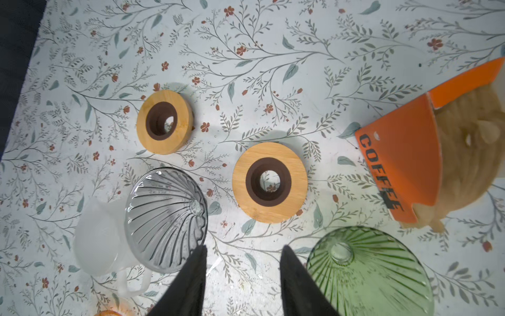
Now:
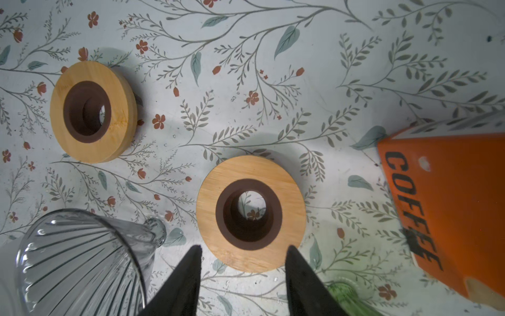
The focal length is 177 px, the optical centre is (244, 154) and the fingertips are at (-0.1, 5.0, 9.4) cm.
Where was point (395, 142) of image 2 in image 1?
[363, 128]
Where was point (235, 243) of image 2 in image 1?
[259, 202]
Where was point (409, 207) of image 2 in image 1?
[378, 171]
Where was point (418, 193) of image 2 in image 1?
[379, 158]
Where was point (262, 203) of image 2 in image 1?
[277, 179]
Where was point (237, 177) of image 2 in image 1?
[260, 156]
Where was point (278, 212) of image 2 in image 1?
[288, 179]
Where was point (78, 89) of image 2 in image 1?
[156, 107]
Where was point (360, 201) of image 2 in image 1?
[347, 174]
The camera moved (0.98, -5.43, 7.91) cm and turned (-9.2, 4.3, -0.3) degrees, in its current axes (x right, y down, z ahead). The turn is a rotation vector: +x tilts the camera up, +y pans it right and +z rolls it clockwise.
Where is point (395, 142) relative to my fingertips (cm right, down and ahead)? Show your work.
Same point in image 1: (363, 128)
Lens distortion: small
With the camera's turn undone = (363, 128) rotated by (9.2, -4.3, 0.3) degrees = (349, 101)
Shift in x = 349 - 395 = -46 px
Pixels from centre = 349 - 244 = 105 px
Depth = (focal length * move right - pixels from centre * move ahead) / shift = (177 * 0.98 - 105 * 7.91) / (-46) = (173.46 - 830.55) / (-46) = -657.09 / (-46) = 14.3 cm
Right of the camera = (x - centre x) * depth / focal length = (395 - 244) * 14.3 / 177 = 12.2 cm
Down from the camera = (y - centre y) * depth / focal length = (142 - 154) * 14.3 / 177 = -1.0 cm
From the fingertips = (right, down, depth) - fingertips = (12.2, -1.0, 14.3) - (-0.1, 5.0, 9.4) = (12.3, -6.0, 4.9) cm
If I closed now, would that point be between the fingertips? no
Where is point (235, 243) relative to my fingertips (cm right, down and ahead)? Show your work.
Same point in image 1: (259, 202)
Lens distortion: small
With the camera's turn undone = (259, 202) rotated by (9.2, -4.3, 0.3) degrees = (245, 172)
Shift in y = 172 - 243 = -71 px
Pixels from centre = 172 - 154 = 18 px
Depth = (focal length * move down - pixels from centre * move ahead) / shift = (177 * (-5.43) - 18 * 7.91) / (-71) = (-961.11 - 142.38) / (-71) = -1103.49 / (-71) = 15.5 cm
Right of the camera ≈ -0.8 cm
Down from the camera ≈ 7.3 cm
From the fingertips = (right, down, depth) - fingertips = (-0.8, 7.3, 15.5) - (-0.1, 5.0, 9.4) = (-0.7, 2.3, 6.1) cm
If I closed now, would that point be between the fingertips? no
